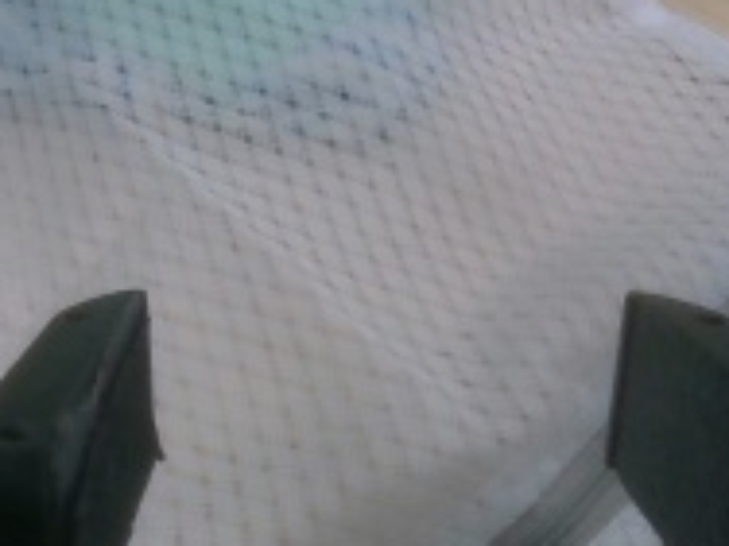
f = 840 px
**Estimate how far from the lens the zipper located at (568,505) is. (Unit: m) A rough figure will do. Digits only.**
0.16

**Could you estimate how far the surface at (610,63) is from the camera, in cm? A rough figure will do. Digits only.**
22

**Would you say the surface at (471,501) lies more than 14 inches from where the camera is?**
no

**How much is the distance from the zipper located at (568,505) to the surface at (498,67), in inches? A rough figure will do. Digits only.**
4

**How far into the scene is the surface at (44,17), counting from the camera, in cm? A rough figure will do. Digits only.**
21

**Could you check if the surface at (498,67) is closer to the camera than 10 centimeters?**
no

